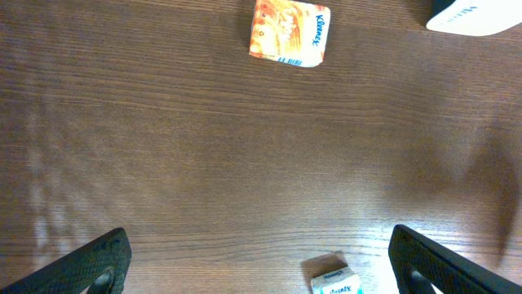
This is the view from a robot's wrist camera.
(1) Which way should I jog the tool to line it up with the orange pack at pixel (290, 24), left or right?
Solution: Right.
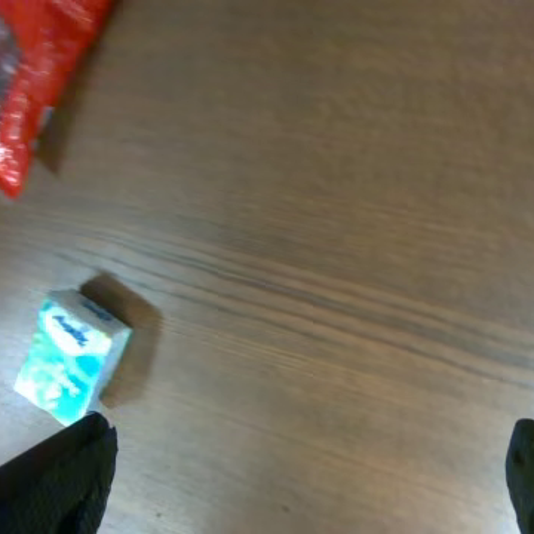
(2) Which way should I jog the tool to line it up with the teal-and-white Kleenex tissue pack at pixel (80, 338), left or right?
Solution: Left.
